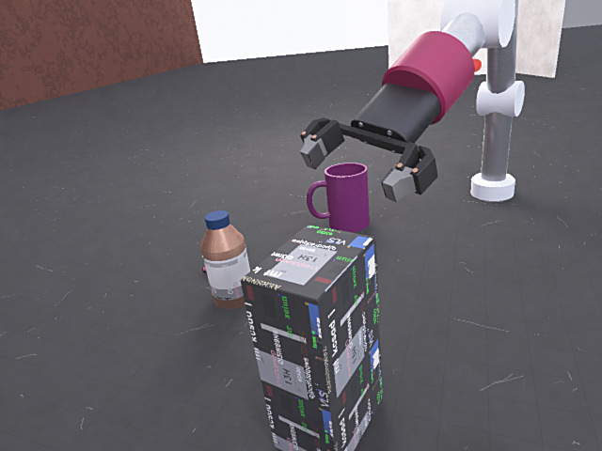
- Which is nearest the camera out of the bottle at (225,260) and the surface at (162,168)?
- the bottle at (225,260)
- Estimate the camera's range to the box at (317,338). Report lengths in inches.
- 11.0 inches
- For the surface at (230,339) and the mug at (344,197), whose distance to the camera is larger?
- the mug at (344,197)
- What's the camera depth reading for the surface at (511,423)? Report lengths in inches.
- 14.5 inches
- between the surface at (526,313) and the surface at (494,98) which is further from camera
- the surface at (494,98)
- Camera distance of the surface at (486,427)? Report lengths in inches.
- 14.5 inches
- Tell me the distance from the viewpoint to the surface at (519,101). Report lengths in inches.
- 27.7 inches
